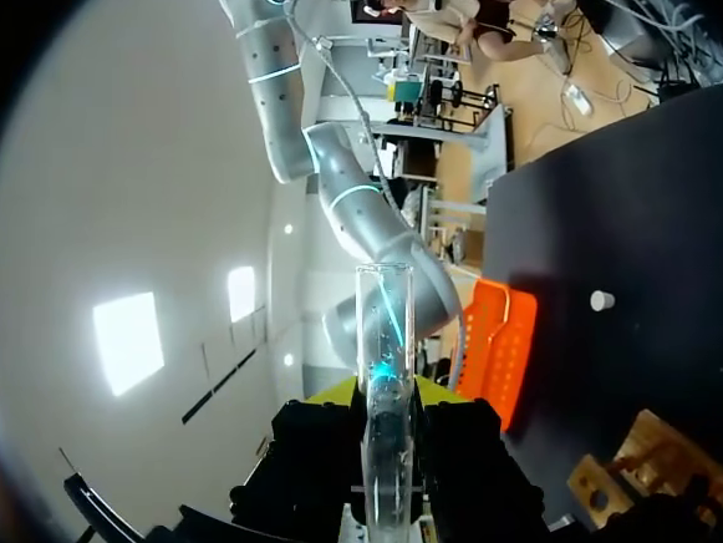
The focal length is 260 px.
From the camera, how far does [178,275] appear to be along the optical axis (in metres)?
1.844

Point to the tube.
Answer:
[383, 329]

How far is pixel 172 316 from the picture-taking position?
5.712ft

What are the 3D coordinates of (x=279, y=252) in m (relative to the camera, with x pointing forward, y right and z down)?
(4.086, -1.315, -0.311)

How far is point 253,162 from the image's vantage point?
2.990 m

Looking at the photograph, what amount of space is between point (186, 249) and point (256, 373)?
2.195m

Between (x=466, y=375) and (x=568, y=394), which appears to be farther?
(x=466, y=375)

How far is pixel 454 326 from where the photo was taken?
3.015 metres

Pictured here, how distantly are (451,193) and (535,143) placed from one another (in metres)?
2.237

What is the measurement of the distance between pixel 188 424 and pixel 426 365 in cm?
238.4

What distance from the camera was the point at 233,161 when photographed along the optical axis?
252.2 centimetres

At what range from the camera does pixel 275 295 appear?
3.985 metres

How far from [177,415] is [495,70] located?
4.295 m

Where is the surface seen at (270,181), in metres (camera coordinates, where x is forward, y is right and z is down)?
(3.628, -1.370, -1.342)

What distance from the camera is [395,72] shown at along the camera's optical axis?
3148 millimetres

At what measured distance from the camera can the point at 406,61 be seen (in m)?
3.308

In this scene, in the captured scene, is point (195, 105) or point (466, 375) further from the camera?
point (195, 105)
